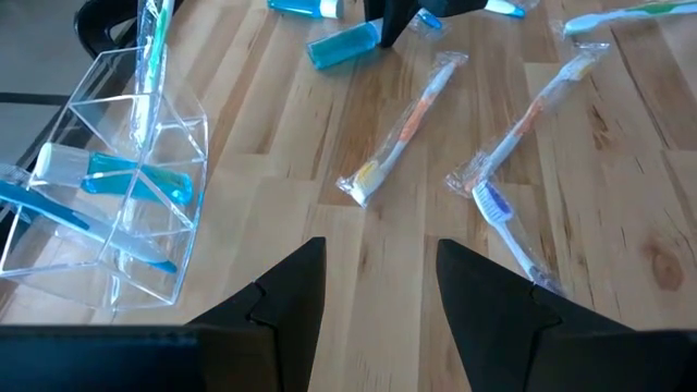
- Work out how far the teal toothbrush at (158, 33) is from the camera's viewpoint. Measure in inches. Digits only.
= 10.0
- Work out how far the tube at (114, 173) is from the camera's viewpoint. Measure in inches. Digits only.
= 9.0
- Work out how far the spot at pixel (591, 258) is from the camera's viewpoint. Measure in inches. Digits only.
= 9.1
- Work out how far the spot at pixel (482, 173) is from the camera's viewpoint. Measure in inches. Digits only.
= 10.4
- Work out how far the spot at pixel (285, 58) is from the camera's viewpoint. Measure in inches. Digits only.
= 14.7
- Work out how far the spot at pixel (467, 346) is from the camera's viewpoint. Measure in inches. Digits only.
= 3.4
